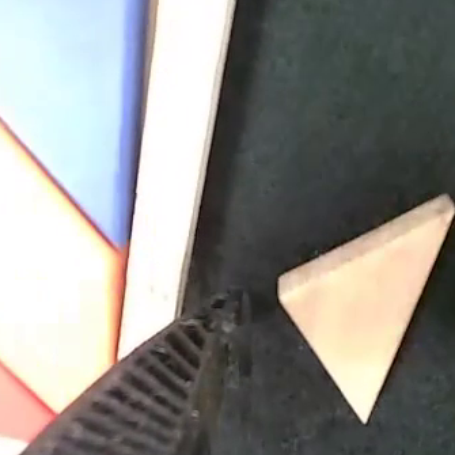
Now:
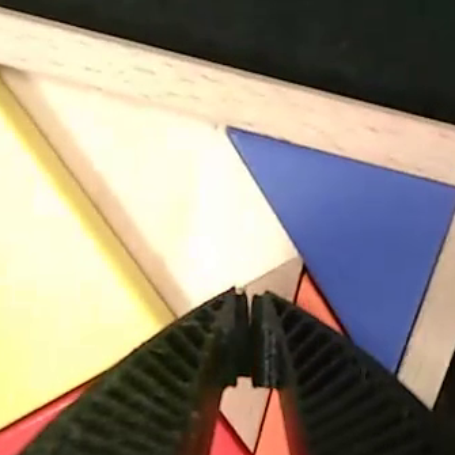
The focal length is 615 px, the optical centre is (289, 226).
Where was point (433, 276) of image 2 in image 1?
[153, 97]
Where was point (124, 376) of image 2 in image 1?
on the gripper
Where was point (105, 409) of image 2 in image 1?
on the gripper
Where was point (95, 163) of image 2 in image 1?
out of view
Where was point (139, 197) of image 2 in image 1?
out of view
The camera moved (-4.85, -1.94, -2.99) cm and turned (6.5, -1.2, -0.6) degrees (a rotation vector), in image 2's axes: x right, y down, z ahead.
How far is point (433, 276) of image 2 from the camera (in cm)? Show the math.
Same point in image 1: (153, 97)
Lens distortion: small
Without the rotation = (153, 97) rotated by (-6.5, 1.2, 0.6) degrees = (170, 168)
Disparity in x = 170 - 433 = -263 px
Pixels from centre = 170 - 289 = -119 px
Depth = (focal length * move right - pixels from centre * move ahead) / disparity = (615 * (-4.85) - (-119) * (-2.99)) / (-263) = (-2982.75 - 355.81) / (-263) = -3338.56 / (-263) = 12.7 cm
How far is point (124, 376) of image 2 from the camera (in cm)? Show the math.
Same point in image 1: it moves with the camera, so can't triangulate
Depth: about 10.1 cm
